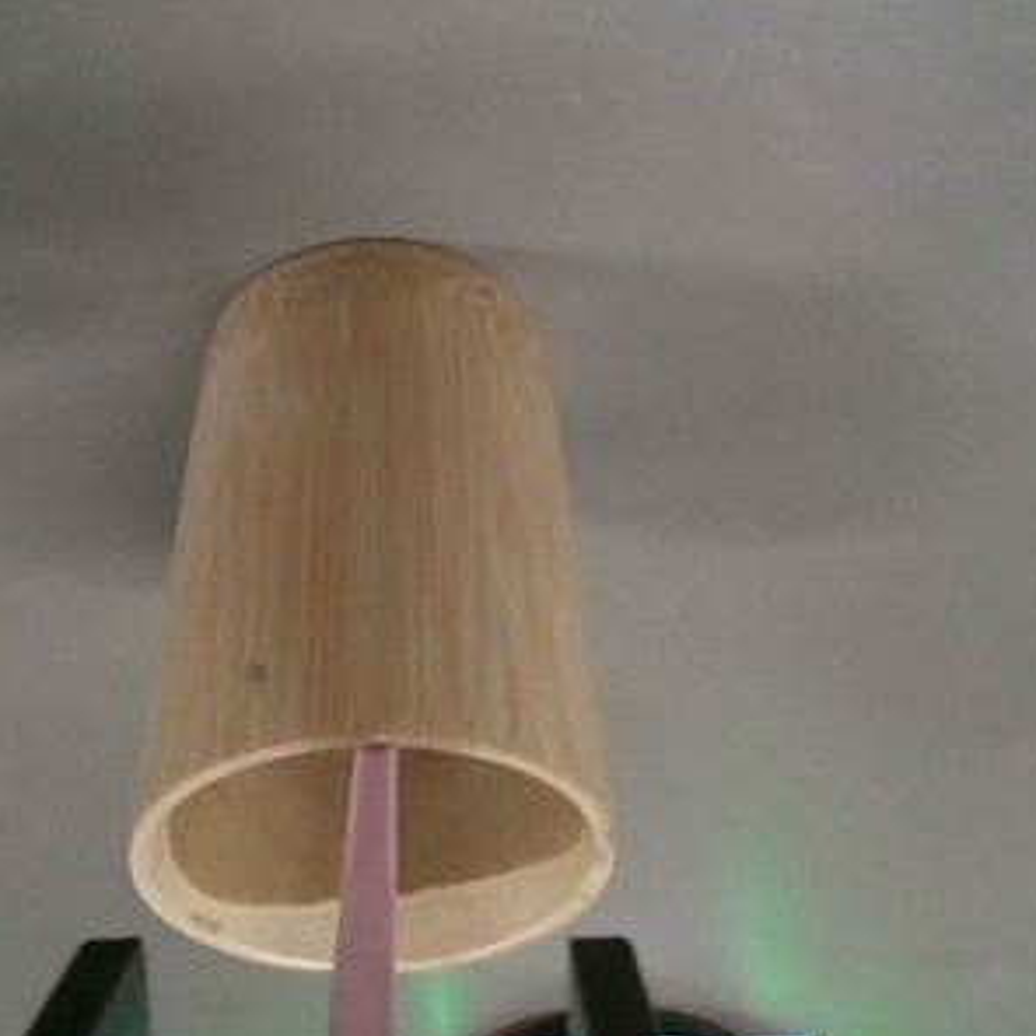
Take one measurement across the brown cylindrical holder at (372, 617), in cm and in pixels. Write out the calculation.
True size ≈ 7.7 cm
Edge pixels: (172, 579), (584, 638)
Size in the image = √((584 - 172)² + (638 - 579)²) = 416 px
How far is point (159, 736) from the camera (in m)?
0.231
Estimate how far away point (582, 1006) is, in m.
0.142
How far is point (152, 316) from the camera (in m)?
0.301
